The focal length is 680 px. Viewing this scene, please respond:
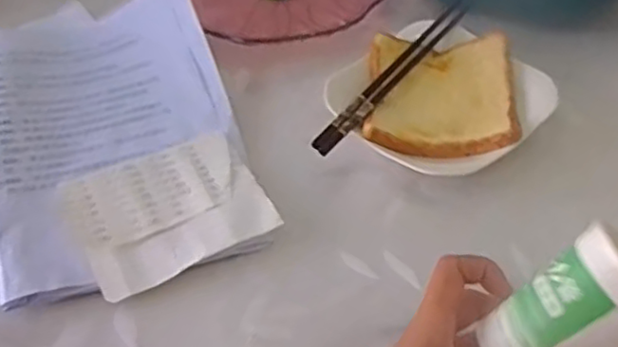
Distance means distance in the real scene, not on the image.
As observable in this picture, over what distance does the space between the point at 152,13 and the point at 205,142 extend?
0.511 feet

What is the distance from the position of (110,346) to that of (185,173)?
0.150 m

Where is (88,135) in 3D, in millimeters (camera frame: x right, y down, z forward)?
(-177, -29, 564)

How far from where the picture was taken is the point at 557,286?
0.322 metres

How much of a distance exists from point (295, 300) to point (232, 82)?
0.759 ft

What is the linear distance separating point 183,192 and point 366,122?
15.0 cm

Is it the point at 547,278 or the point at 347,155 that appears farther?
the point at 347,155

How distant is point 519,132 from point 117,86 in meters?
0.340

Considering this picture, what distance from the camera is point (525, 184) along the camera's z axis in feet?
1.690

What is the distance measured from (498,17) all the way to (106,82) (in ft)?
1.236

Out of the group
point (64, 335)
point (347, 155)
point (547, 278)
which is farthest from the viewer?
point (347, 155)

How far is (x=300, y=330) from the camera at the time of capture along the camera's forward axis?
45.1cm

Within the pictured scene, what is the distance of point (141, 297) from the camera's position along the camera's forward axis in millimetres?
463

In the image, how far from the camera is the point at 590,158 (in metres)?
0.522

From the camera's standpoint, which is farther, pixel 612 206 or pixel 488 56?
pixel 488 56

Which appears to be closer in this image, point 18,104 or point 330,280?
point 330,280

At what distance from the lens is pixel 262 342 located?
1.453 ft

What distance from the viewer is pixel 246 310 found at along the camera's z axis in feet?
1.493

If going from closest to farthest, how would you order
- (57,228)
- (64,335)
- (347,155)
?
(64,335) < (57,228) < (347,155)

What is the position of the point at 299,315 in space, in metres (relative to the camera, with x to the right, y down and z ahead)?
(-0.006, 0.098, 0.457)

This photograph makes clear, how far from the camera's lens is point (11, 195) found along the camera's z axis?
0.520 metres

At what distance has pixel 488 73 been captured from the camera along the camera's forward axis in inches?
22.43

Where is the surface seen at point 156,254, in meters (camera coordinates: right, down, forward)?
(-0.108, 0.059, 0.482)
